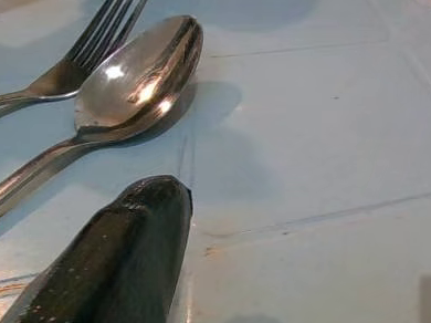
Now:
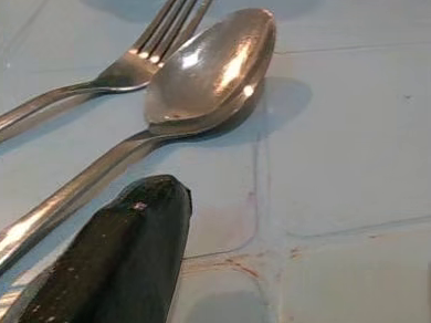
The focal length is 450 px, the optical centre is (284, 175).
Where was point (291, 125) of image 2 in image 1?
[218, 128]
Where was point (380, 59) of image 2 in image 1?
[313, 60]
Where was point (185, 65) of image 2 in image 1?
[111, 74]
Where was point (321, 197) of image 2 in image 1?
[240, 197]
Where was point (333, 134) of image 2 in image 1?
[258, 135]
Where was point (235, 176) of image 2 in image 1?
hidden
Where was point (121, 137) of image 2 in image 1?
[48, 145]
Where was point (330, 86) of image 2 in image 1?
[262, 89]
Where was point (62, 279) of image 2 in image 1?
on the gripper
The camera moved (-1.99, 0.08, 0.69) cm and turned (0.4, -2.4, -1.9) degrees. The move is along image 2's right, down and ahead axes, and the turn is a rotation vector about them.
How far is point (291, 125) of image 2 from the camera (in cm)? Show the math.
In image 1: (218, 128)
Lens distortion: small
Without the rotation = (218, 128) rotated by (-0.4, 2.4, 1.9) degrees = (239, 130)
Disparity in x = 239 - 291 = -52 px
Pixels from centre = 239 - 284 = -45 px
Depth = (focal length · move right - pixels from centre · move ahead) / disparity = (450 · (-1.99) - (-45) · 0.69) / (-52) = (-895.5 - (-31.05)) / (-52) = -864.45 / (-52) = 16.6 cm
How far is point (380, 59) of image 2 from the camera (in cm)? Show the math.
In image 1: (313, 60)
Lens distortion: small
Without the rotation = (313, 60) rotated by (-0.4, 2.4, 1.9) degrees = (336, 64)
Disparity in x = 336 - 380 = -44 px
Pixels from centre = 336 - 284 = 52 px
Depth = (focal length · move right - pixels from centre · move ahead) / disparity = (450 · (-1.99) - 52 · 0.69) / (-44) = (-895.5 - 35.88) / (-44) = -931.38 / (-44) = 21.2 cm
